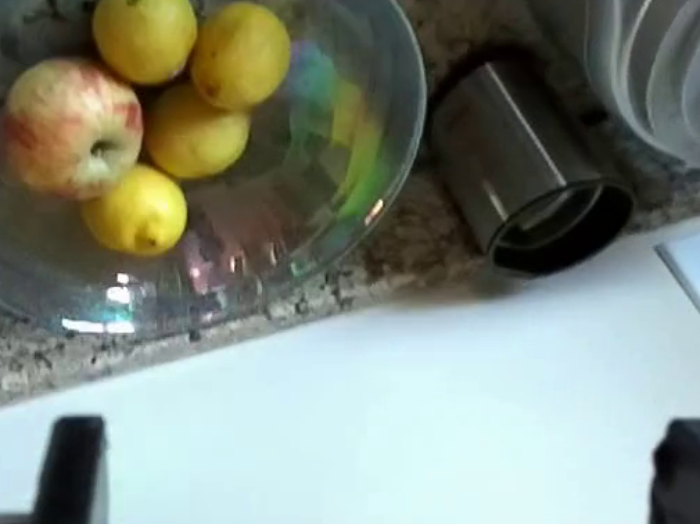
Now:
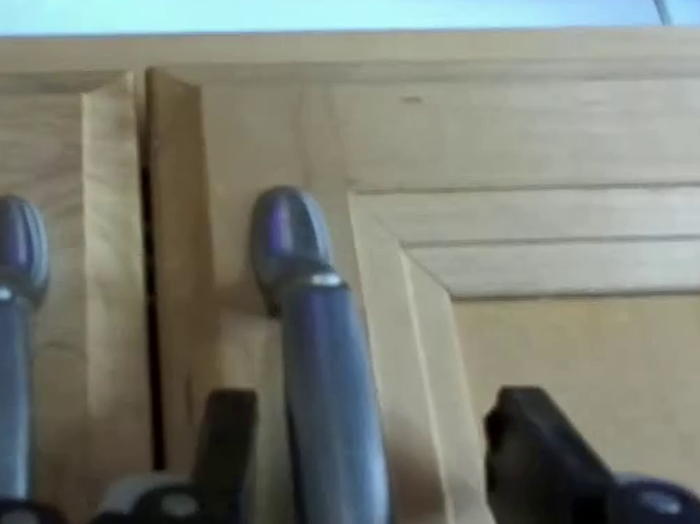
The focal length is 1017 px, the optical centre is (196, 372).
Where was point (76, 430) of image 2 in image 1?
out of view
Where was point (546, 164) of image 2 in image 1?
out of view
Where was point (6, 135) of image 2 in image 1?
out of view
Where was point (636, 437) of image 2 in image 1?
out of view
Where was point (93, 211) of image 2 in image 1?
out of view
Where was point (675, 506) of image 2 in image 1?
on the gripper
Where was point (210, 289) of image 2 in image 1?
out of view
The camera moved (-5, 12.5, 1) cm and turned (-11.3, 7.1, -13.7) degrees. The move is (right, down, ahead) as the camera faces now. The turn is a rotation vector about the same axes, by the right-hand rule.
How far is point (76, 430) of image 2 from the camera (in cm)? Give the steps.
Same point in image 1: out of view, so can't triangulate
Depth ≈ 17.2 cm
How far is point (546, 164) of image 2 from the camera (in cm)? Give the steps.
Same point in image 1: out of view, so can't triangulate
Depth ≈ 20.9 cm
